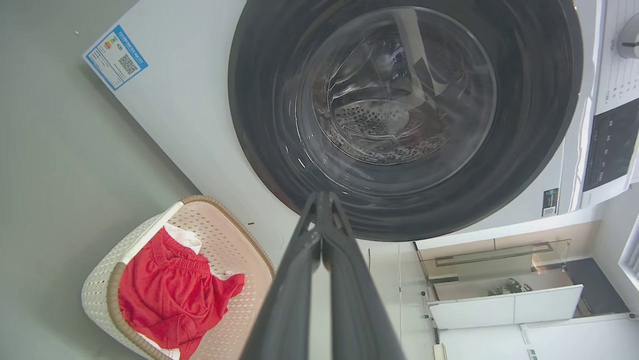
In this image, the depth of the spot at column 234, row 275 is roughly 0.52 m.
Along the camera's viewing axis, the spot at column 234, row 117 is 0.38 m out.
The straight-line distance between the basket seen at column 240, row 240 and the spot at column 589, row 186 is 0.59 m.
The distance between the camera and the basket seen at column 240, row 240 comes out to 0.47 m.
